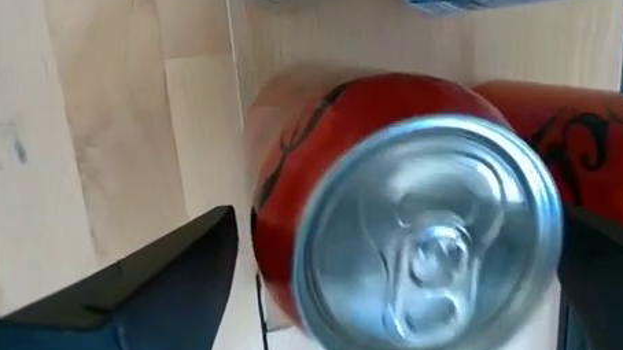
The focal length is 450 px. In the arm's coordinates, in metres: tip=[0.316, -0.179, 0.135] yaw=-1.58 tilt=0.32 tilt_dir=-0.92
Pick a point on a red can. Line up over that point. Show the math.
Red can: pixel (421, 231)
Where the gripper would land: (387, 230)
Error right in the image ≈ 0.000 m
Error up in the image ≈ 0.007 m
Image right, in the arm's axes = (cos(yaw), sin(yaw)) = (cos(-1.58), sin(-1.58)) = (-0.009, -1.000)
Image up, in the arm's axes = (-sin(yaw), cos(yaw)) = (1.000, -0.009)
Move = error right × image right + error up × image up = 0.000 × (-0.009, -1.000) + 0.007 × (1.000, -0.009) = (0.007, 0.000) m
Goal = tip + move = (0.316, -0.179) + (0.007, 0.000) = (0.323, -0.179) m
Length of the move = √(0.007² + 0.000²) = 0.007 m
Lined up to begin with (within 0.02 m)? 0.007 < 0.02, so yes
